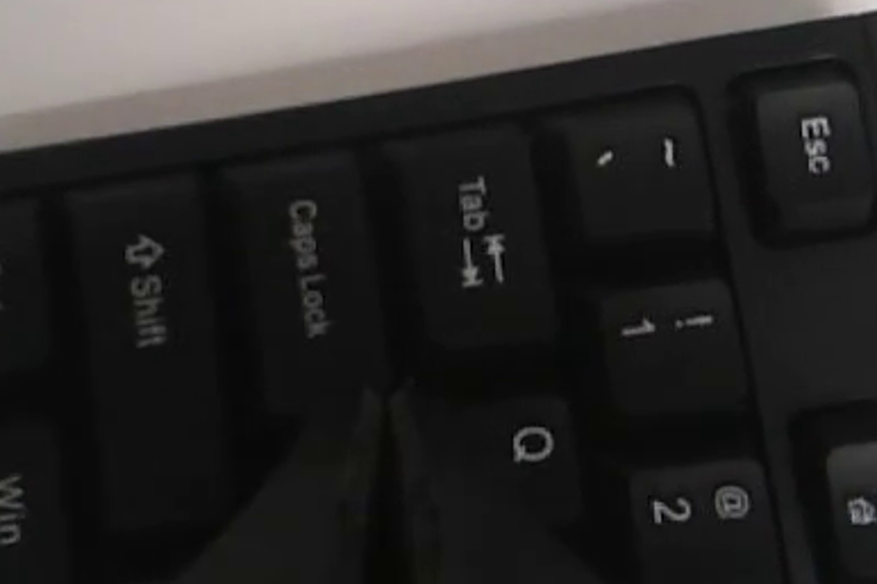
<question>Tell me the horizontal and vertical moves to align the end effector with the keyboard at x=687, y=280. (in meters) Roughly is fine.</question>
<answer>0.03 to the right and 0.02 up</answer>
